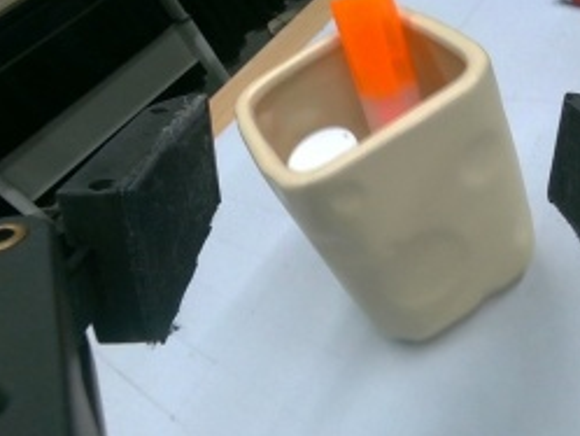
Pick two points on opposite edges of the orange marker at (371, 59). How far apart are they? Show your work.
Real size ≈ 2.5 cm
Edges: (350, 67), (409, 46)
Apparent size = √((409 − 350)² + (67 − 46)²) = 63 px
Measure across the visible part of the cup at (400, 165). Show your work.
Real size ≈ 7.7 cm
Edges: (305, 235), (497, 95)
Apparent size = √((497 − 305)² + (235 − 95)²) = 238 px
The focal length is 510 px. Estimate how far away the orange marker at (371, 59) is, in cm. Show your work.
Distance = focal length × real size ÷ apparent size = 510 × 2.5 ÷ 63 = 20.2 cm
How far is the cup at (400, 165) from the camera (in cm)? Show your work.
Distance = focal length × real size ÷ apparent size = 510 × 7.7 ÷ 238 = 16.5 cm
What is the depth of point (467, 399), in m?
0.192
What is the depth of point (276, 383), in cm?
22.8
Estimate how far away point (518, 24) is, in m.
0.362
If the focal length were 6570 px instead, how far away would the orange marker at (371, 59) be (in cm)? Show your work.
Distance = focal length × real size ÷ apparent size = 6570 × 2.5 ÷ 63 = 260.7 cm
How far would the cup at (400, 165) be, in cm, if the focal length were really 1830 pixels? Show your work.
Distance = focal length × real size ÷ apparent size = 1830 × 7.7 ÷ 238 = 59.2 cm
